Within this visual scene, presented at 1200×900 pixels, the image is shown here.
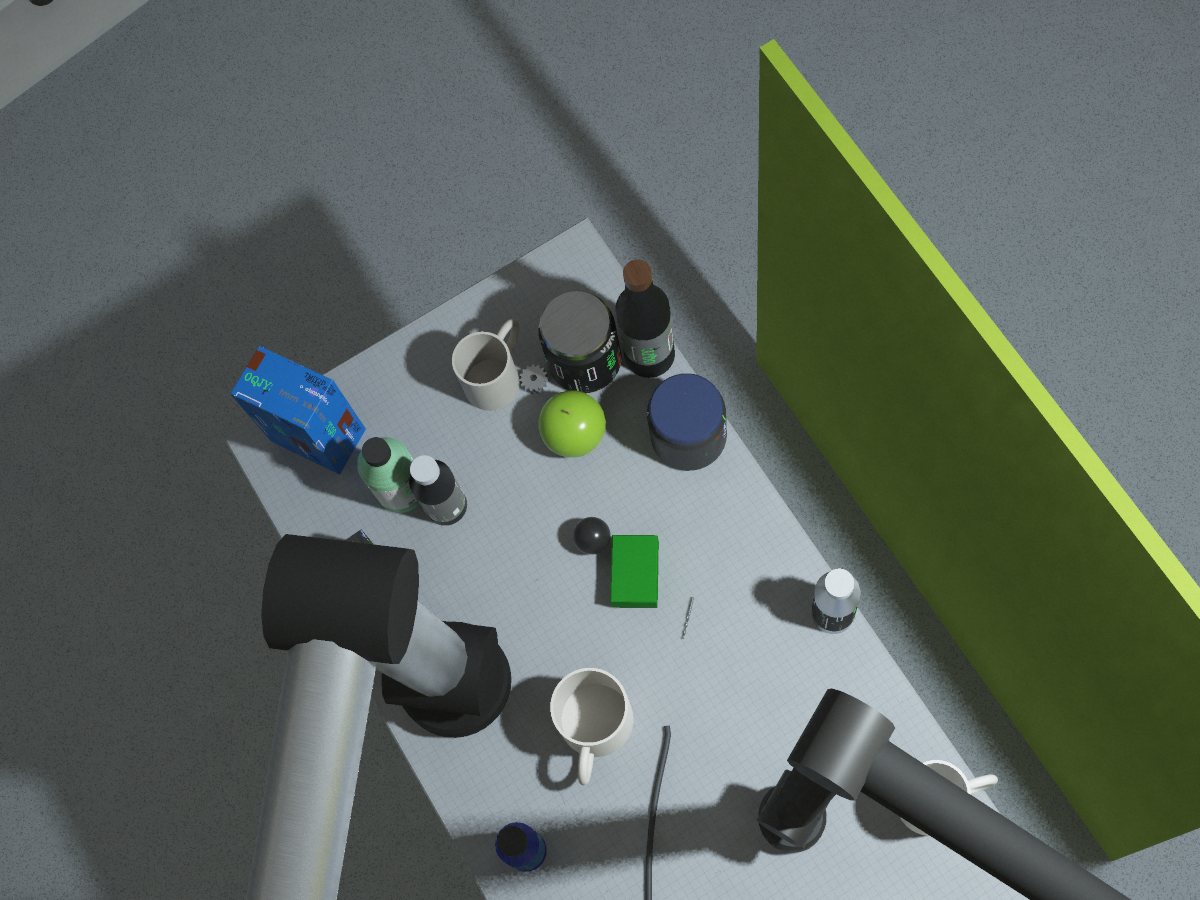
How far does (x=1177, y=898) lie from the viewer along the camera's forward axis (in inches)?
98.67

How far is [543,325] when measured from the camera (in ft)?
6.029

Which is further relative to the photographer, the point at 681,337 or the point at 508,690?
the point at 681,337

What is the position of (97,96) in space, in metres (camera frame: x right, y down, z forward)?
(-0.962, -0.677, 3.134)

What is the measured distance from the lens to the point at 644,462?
1897 mm

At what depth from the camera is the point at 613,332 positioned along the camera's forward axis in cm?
184.7

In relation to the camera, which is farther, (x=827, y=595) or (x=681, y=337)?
(x=681, y=337)

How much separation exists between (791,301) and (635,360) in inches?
23.17

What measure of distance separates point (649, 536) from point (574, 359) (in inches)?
8.49

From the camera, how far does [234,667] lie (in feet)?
9.027

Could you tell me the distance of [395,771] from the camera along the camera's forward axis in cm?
267.2

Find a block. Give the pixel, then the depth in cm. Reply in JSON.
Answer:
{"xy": [634, 571], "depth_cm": 182.6}

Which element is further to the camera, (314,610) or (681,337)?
(681,337)

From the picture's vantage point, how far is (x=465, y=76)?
3.077 m

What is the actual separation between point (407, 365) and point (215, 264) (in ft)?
3.814

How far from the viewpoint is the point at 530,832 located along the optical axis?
1687 mm

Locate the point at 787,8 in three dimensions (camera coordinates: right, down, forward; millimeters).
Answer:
(351, -826, 3063)

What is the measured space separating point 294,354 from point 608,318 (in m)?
1.225
